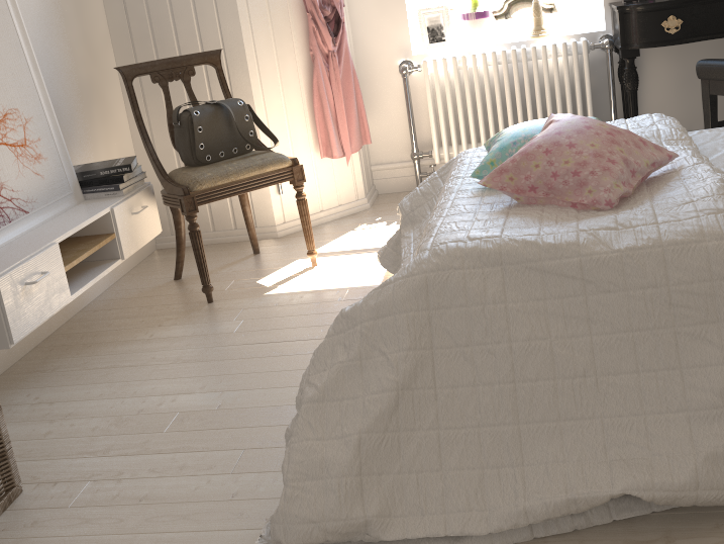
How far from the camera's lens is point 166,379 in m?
2.76

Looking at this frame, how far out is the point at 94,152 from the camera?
3.75 metres

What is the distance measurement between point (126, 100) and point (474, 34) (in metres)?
1.71

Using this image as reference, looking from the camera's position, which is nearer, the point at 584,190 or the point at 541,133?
the point at 584,190

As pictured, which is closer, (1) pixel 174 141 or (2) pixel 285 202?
(1) pixel 174 141

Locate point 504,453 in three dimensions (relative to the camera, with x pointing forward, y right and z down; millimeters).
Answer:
(1794, 283, 358)

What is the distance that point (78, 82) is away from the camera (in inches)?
144

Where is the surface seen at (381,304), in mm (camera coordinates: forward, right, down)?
(1898, 41, 68)

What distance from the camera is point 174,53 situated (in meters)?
3.94

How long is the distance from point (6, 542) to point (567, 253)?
1.38 meters

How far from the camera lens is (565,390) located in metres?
1.79

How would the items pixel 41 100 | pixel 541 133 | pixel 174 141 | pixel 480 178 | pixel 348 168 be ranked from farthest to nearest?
pixel 348 168
pixel 174 141
pixel 41 100
pixel 480 178
pixel 541 133

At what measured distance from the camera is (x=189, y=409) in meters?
2.54

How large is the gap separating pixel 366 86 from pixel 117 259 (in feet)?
5.93

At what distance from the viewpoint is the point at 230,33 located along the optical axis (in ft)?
12.7

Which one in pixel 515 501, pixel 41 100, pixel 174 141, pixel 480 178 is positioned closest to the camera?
pixel 515 501

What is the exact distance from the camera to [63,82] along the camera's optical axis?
3.53 metres

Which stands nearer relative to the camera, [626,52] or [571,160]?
[571,160]

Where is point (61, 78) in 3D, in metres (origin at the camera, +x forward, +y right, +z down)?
(3.52, -1.19, -0.77)

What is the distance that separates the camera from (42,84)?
318 cm

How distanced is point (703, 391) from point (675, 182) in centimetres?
58

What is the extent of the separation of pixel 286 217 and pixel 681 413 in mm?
2667

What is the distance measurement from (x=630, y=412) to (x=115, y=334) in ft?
6.64
